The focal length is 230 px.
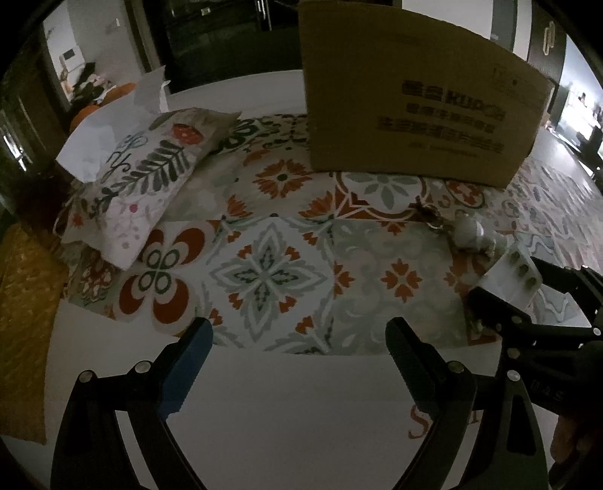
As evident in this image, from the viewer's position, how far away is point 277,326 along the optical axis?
0.137m

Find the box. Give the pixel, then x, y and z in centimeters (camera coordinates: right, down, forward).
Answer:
(415, 102), at (8.5, -11.3, 12.6)

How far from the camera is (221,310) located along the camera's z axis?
0.145 meters

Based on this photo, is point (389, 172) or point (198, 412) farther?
point (389, 172)

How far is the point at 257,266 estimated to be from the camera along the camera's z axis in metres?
0.159

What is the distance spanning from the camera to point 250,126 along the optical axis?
267 millimetres

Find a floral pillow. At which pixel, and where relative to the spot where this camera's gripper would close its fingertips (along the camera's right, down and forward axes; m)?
(140, 181), offset (-0.135, -0.098, 0.025)

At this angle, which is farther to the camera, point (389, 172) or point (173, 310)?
point (389, 172)

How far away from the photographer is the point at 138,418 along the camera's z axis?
1.67 inches

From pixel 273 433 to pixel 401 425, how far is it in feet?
0.243

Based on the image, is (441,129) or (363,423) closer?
(363,423)

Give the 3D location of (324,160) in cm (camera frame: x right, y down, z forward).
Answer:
(2.2, -8.3, 18.6)

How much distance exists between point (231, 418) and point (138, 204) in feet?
0.567

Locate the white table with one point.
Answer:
(302, 415)

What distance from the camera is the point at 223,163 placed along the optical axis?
228mm

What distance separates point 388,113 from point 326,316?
15.1cm

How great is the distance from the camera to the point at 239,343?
0.435 feet

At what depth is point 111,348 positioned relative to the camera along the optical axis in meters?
0.132

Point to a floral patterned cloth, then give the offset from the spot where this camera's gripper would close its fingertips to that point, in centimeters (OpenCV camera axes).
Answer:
[264, 264], offset (-2.4, -2.9, 2.9)

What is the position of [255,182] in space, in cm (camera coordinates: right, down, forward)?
(-4.0, -6.9, 20.5)
